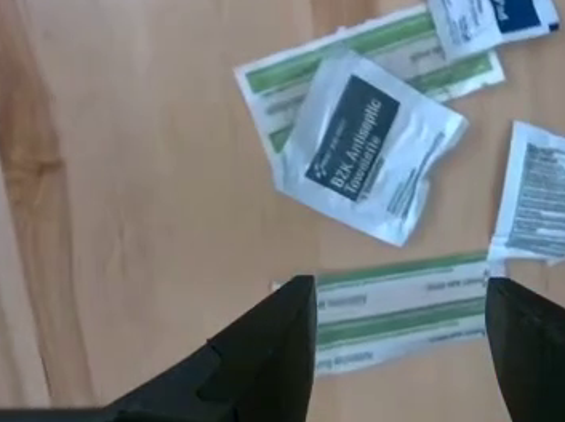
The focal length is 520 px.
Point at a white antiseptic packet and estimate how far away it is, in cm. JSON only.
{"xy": [373, 136], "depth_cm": 17.2}
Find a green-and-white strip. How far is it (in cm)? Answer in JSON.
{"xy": [400, 307], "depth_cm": 18.5}
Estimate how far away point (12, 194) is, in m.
0.142
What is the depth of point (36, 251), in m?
0.145
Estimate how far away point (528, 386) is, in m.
0.084
